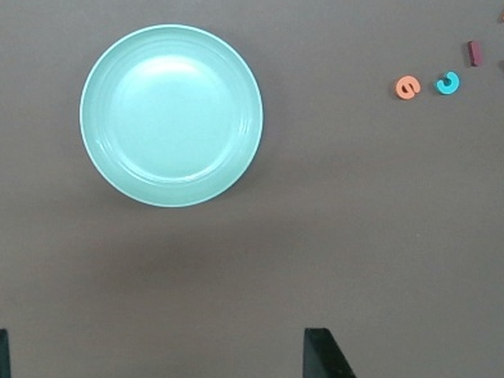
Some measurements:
Right now, the green plate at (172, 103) is 40.4 centimeters from the gripper tips.
